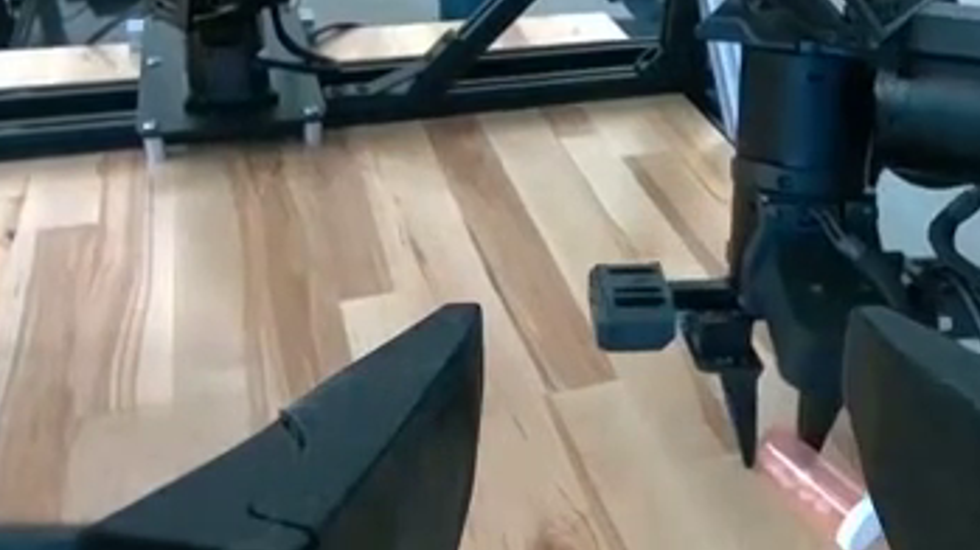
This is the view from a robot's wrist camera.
To aim the arm at the pink translucent bottle at pixel (826, 495), jog it 9.6 cm right and 22.3 cm down.
The forward distance from the fingertips along the approach axis to the pink translucent bottle at pixel (826, 495) is 25.6 cm.
